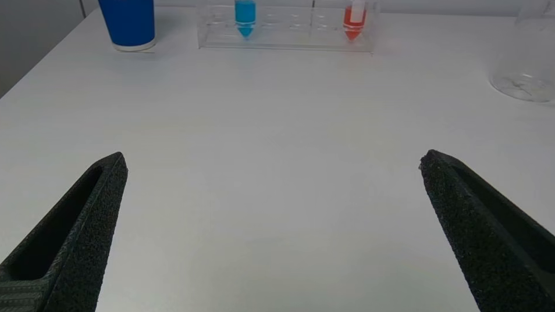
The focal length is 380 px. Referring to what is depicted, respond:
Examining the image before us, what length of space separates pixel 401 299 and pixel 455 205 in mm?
157

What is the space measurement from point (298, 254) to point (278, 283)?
0.027 metres

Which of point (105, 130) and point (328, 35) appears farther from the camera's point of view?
point (328, 35)

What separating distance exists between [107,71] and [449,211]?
448mm

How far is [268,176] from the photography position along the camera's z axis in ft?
1.052

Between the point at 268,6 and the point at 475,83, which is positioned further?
the point at 268,6

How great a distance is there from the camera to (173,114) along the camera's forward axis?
38.6 cm

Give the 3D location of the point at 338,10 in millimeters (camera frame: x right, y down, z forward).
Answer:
(84, -203, 543)

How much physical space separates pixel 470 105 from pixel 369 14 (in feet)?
0.630

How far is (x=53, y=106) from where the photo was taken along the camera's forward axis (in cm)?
38.8

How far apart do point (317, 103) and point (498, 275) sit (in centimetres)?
34.3

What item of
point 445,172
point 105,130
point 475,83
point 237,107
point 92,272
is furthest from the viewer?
point 475,83

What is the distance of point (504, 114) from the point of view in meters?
0.423

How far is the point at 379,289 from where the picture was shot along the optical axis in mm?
243

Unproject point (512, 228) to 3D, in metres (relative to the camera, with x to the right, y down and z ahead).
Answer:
(0.054, 0.017, 0.090)

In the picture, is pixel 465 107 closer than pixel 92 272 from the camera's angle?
No

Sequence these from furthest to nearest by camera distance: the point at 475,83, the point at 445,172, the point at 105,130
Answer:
the point at 475,83, the point at 105,130, the point at 445,172

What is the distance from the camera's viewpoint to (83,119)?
371 mm

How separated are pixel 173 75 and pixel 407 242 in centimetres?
32.6

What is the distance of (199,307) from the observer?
0.223m

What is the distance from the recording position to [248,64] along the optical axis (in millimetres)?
488

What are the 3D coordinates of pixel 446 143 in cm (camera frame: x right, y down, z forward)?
(16.1, -1.2, 37.4)

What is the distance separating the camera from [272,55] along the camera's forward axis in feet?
1.674
